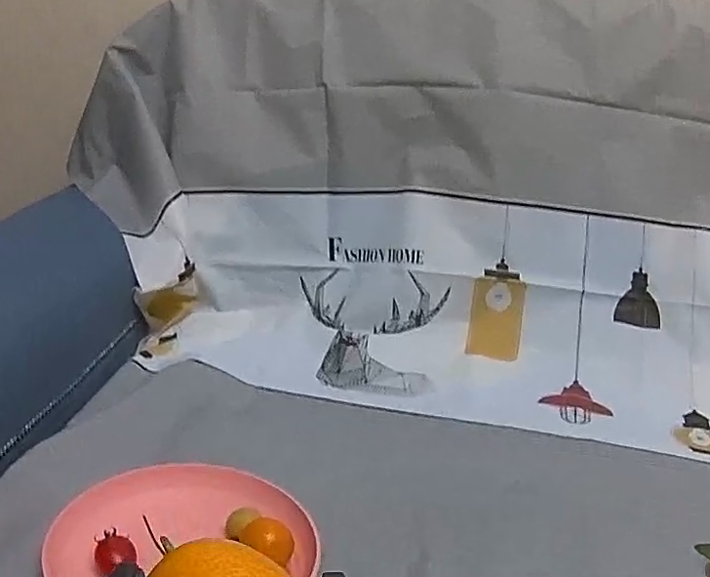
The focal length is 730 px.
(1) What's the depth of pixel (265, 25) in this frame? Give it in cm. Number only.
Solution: 84.8
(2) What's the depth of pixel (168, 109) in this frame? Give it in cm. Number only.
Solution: 86.2
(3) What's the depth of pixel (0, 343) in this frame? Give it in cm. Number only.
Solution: 56.7
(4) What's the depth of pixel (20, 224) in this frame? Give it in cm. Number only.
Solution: 76.1
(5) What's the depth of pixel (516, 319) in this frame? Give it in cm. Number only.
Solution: 83.0
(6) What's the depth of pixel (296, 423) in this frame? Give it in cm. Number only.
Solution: 68.7
